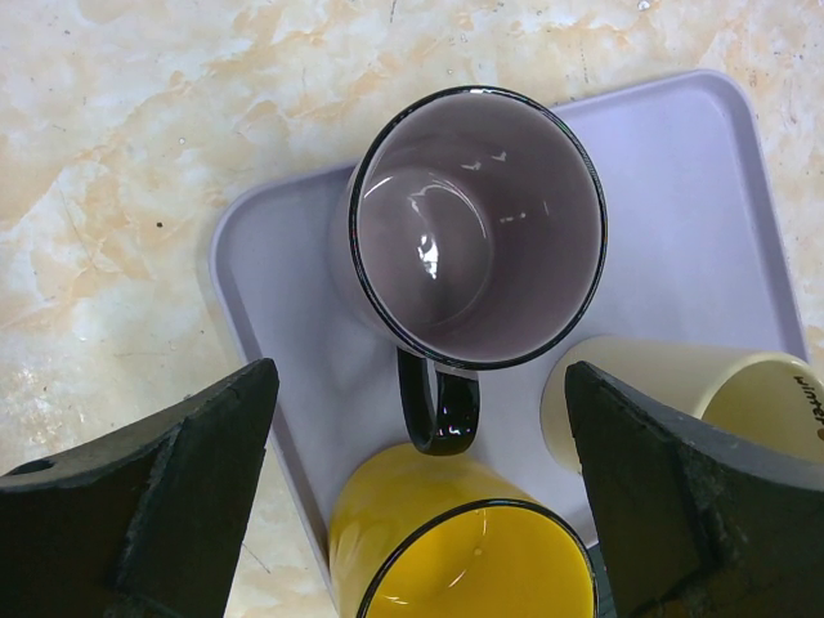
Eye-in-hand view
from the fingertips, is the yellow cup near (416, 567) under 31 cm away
Yep.
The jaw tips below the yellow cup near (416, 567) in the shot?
Nope.
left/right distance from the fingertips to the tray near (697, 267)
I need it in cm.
Right: 16.0 cm.
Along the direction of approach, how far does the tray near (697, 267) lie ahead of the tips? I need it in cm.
12.6 cm.
